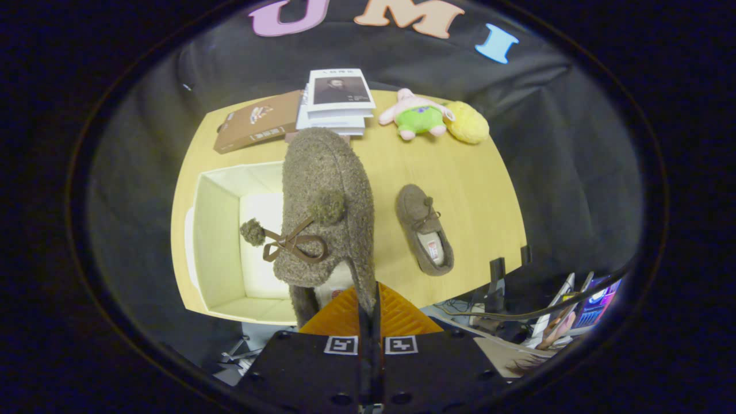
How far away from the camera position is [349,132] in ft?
1.39

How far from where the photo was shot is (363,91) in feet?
1.33

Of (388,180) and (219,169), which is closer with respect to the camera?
(219,169)

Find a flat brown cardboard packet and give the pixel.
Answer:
(258, 121)

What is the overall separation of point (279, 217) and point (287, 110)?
12.56 inches

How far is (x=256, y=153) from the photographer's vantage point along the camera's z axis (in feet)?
1.39

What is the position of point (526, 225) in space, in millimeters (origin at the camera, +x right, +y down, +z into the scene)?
(902, 72, 835)

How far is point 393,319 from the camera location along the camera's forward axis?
88mm

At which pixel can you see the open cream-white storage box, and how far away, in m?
(215, 229), 0.259 m

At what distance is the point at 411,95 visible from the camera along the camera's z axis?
503 mm

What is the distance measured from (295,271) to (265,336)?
4.645 feet

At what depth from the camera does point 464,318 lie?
1179 millimetres

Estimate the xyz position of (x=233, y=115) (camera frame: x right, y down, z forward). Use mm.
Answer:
(-441, -359, 385)

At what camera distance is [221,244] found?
10.76 inches

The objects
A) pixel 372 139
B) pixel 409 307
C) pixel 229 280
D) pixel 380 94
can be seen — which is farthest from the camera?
pixel 380 94

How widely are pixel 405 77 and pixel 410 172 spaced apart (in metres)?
0.56

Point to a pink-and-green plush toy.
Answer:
(417, 115)

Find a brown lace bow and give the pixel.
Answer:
(291,242)

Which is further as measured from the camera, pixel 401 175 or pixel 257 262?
pixel 401 175

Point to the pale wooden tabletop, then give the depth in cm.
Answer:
(477, 190), 51.4 cm

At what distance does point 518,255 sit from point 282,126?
0.84 meters

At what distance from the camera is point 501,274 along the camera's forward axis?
17.53 inches

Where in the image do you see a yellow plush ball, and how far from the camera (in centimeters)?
(468, 122), 47.9 centimeters
